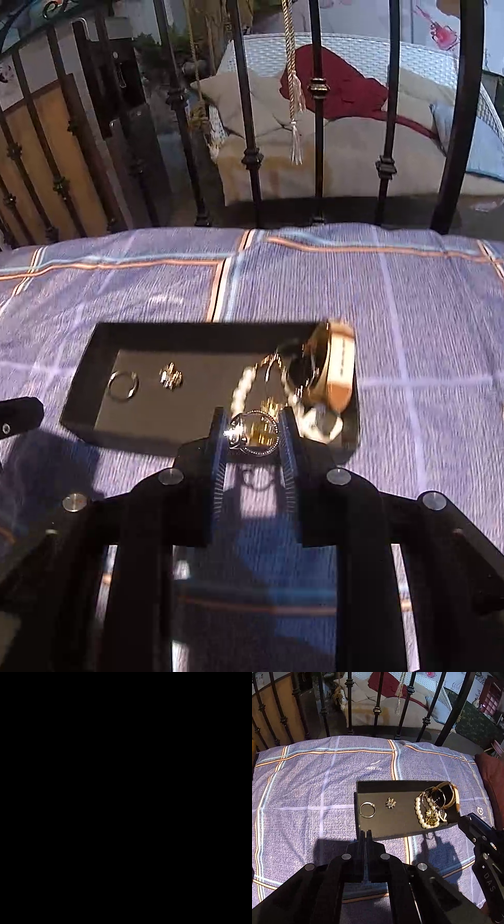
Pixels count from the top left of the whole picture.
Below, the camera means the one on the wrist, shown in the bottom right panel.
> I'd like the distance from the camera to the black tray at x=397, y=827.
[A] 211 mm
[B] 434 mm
A
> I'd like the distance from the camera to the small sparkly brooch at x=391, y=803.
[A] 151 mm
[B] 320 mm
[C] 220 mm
C
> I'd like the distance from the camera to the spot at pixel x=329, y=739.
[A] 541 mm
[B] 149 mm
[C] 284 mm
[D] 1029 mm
C
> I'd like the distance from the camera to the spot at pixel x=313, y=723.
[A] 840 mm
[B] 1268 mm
A
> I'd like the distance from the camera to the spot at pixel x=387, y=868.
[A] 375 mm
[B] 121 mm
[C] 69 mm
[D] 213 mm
C
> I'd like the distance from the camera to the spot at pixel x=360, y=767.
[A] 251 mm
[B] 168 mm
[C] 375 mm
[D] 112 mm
A
